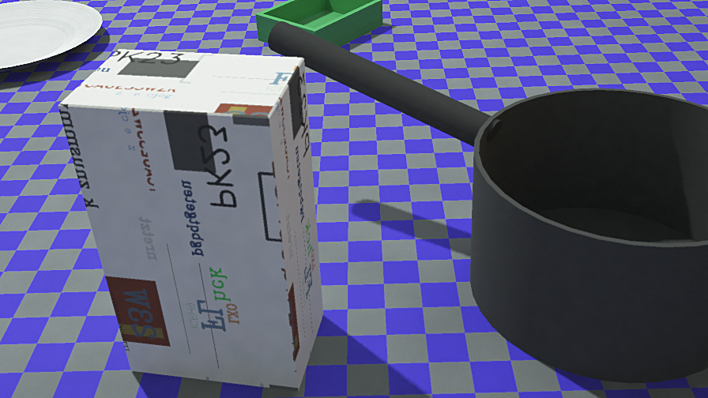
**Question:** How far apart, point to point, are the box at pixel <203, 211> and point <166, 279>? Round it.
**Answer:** ~2 in

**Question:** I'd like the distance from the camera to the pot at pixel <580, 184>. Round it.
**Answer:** ~21 in

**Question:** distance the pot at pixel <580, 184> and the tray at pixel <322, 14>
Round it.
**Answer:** ~18 in

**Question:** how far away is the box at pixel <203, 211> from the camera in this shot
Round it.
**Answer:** ~14 in

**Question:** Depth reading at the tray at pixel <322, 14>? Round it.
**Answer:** ~35 in

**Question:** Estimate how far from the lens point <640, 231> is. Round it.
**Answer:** ~21 in

